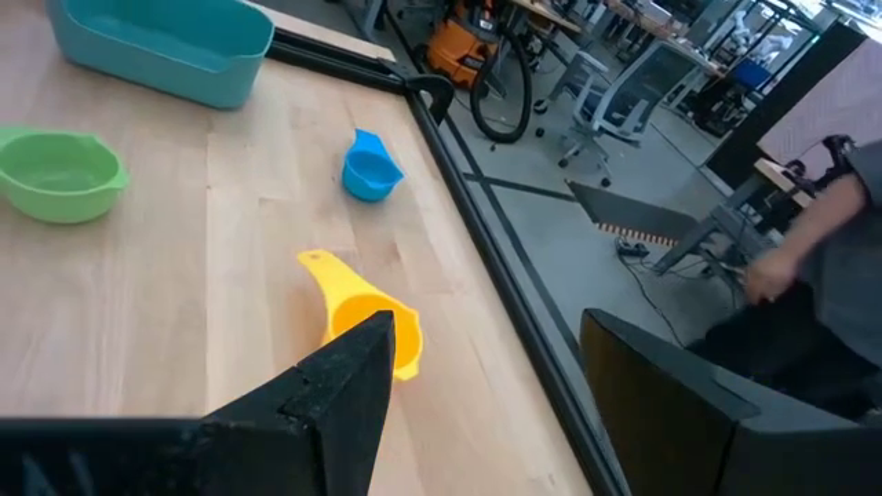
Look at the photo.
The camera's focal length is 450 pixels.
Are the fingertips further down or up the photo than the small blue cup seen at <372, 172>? down
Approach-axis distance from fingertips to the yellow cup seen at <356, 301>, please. 0.218 m
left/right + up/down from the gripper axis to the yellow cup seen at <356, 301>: left by 0.078 m / down by 0.104 m
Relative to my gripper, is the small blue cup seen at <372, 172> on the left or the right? left
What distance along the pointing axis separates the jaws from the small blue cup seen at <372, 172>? 0.428 m
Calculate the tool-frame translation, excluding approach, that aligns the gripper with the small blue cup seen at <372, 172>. left by 0.093 m / down by 0.043 m
